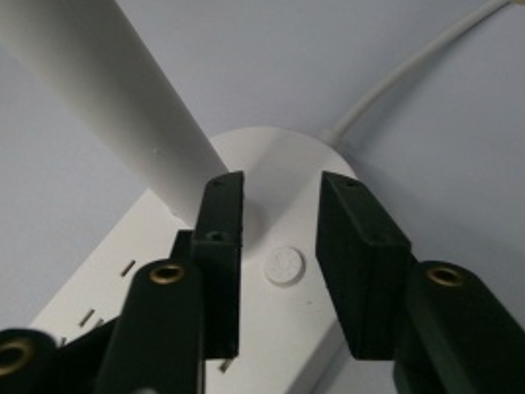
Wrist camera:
Please work out how wide the round button is. Roughly is fine. Answer in a sentence.

I'd put it at 14 millimeters.

